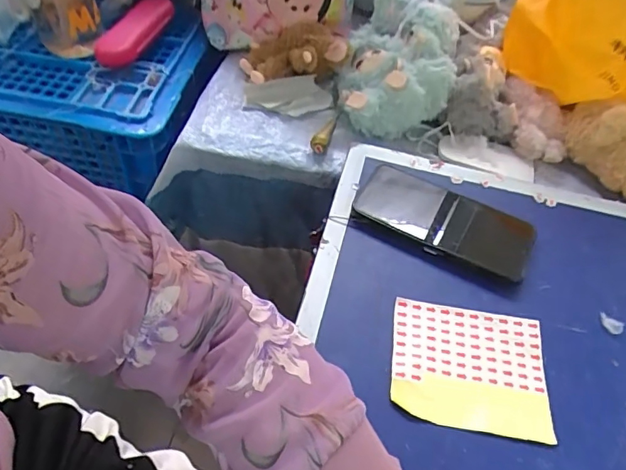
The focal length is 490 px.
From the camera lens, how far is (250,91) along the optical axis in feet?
1.916

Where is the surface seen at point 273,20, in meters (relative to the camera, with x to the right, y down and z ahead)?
(-0.048, -0.261, 0.592)

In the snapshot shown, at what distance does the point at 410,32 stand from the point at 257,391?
47.8cm

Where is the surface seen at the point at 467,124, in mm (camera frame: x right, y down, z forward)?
(185, -132, 584)

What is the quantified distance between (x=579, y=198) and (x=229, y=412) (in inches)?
16.44

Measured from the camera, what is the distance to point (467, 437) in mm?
351

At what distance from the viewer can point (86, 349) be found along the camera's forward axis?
0.278 m

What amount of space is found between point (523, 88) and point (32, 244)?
22.59 inches

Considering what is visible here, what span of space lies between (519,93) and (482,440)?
0.433m

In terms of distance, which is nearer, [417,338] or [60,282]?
[60,282]

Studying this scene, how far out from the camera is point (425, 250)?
0.446m

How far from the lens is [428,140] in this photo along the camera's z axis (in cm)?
59.1

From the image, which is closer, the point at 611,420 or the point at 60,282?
the point at 60,282

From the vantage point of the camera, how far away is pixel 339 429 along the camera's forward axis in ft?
0.913

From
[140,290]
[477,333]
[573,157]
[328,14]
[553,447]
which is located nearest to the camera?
[140,290]

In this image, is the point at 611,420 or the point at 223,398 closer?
the point at 223,398

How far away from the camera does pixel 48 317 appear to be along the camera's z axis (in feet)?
0.835

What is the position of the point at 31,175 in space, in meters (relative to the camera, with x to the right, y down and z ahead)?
(-0.142, -0.030, 0.246)

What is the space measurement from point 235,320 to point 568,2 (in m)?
0.572

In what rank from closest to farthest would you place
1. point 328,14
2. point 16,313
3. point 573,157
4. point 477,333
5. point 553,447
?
1. point 16,313
2. point 553,447
3. point 477,333
4. point 573,157
5. point 328,14

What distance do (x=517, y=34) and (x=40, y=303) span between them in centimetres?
54.7

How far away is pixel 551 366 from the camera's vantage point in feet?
1.285

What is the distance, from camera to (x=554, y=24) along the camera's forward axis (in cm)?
63.0
